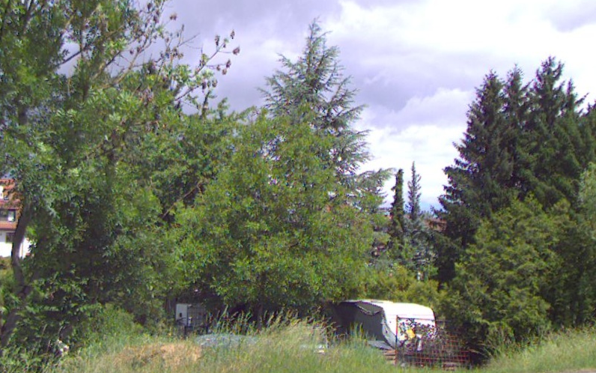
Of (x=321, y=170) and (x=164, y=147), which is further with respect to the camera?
(x=164, y=147)

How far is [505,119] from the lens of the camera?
52.9 metres

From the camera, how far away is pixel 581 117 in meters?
48.1

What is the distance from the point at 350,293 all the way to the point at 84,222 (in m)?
23.0

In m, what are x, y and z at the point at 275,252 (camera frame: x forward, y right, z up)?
(25.10, -0.78, -2.12)

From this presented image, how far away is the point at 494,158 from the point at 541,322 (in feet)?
90.1

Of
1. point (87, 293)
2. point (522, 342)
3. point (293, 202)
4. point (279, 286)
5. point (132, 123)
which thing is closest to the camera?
point (87, 293)

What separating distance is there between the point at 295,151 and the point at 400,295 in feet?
25.0

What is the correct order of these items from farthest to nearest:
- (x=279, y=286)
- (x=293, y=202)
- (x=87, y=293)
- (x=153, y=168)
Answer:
(x=153, y=168) > (x=293, y=202) > (x=279, y=286) > (x=87, y=293)

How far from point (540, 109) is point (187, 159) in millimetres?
28326

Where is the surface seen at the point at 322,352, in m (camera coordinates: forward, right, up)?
(12.38, 0.39, -2.65)

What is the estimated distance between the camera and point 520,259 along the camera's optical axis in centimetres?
2478

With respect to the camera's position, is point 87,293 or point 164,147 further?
point 164,147

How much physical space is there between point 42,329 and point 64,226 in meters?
1.74

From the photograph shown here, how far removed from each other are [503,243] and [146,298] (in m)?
14.5

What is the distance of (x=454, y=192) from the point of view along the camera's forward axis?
53552 millimetres

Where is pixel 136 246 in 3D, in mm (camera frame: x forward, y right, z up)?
(11477, -2557, -892)

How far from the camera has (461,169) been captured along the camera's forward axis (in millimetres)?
53694

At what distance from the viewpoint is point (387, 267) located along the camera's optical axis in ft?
114

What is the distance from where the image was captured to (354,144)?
30409mm

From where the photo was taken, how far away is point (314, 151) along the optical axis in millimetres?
28491

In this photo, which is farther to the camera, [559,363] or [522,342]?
[522,342]

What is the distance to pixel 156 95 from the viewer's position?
12202 mm
